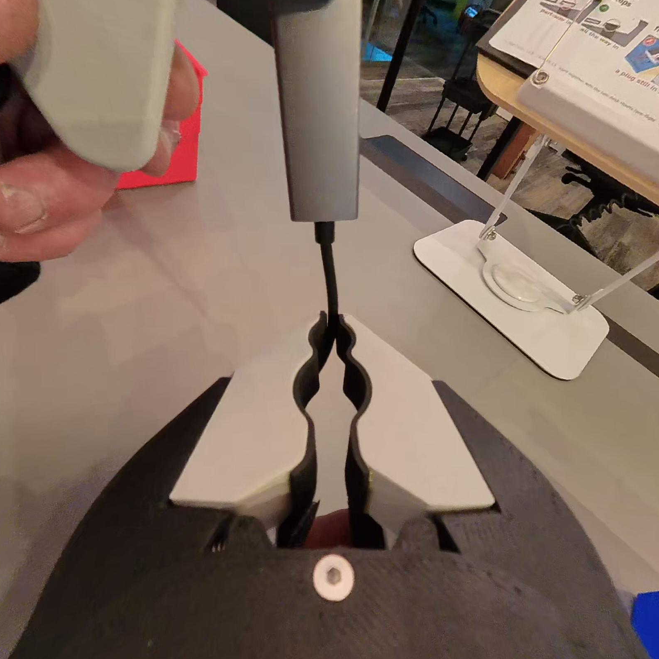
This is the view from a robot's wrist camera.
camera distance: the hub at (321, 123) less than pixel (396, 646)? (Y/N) N
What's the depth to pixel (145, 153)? 8.5 centimeters
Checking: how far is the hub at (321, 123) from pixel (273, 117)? 51.4 centimeters
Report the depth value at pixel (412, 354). 30.1 centimeters
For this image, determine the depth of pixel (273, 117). 52.8 centimeters
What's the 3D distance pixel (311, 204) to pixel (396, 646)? 10.6 centimeters
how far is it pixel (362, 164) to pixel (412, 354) 33.7 centimeters
